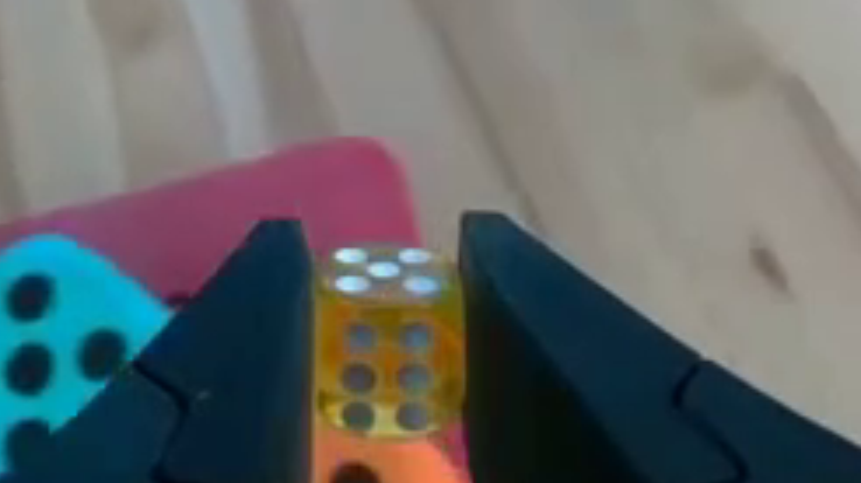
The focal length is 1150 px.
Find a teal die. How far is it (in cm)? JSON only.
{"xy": [40, 323], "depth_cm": 35.3}
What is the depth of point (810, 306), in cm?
39.3
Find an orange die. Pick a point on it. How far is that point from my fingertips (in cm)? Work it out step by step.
Where the fingertips would meet: at (403, 286), depth ≈ 10.9 cm
Orange die: at (390, 302), depth ≈ 9.9 cm
Forward = object depth - fingertip depth = 9.9 - 10.9 = -1.0 cm
Right of the fingertips ≈ -0.2 cm
Down from the fingertips ≈ 0.0 cm
Total distance = √(forward² + right² + down²) = √((-1.0)² + (-0.2)² + 0.0²) = 1.0 cm
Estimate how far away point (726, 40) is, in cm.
45.2
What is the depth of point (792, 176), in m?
0.419
